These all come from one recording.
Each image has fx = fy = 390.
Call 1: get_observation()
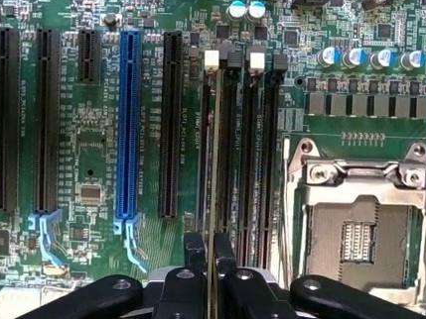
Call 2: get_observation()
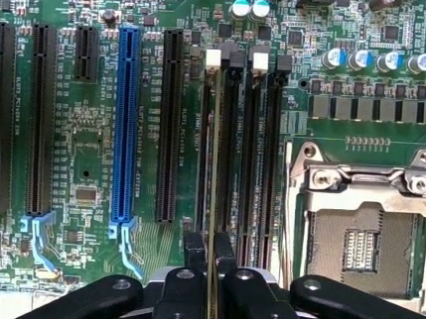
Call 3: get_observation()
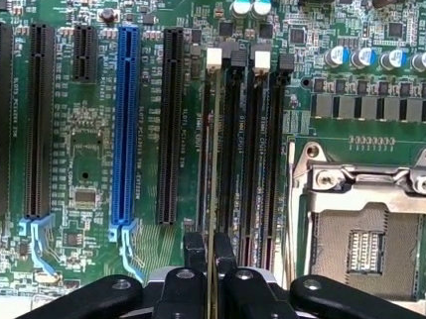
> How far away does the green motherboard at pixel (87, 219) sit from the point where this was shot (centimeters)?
Around 18.5 centimetres.
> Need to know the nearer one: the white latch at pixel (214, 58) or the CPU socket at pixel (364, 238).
The white latch.
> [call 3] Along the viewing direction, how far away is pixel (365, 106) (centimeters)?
Around 18.5 centimetres.
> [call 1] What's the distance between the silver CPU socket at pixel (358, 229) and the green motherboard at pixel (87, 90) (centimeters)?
Around 15.2 centimetres.
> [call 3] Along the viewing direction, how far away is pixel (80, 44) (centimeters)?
Around 16.9 centimetres.
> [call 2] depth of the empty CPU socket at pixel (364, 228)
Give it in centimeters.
Around 19.7 centimetres.
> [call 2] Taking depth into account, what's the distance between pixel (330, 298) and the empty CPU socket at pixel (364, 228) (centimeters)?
Around 10.2 centimetres.
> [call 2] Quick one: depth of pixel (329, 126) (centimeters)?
Around 19.3 centimetres.
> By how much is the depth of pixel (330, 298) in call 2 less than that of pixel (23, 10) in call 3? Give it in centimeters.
6.8 centimetres.
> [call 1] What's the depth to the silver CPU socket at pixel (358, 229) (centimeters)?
Around 20.3 centimetres.
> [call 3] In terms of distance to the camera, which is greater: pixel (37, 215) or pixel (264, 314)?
Pixel (37, 215).
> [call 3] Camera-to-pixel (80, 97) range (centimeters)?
Around 17.9 centimetres.
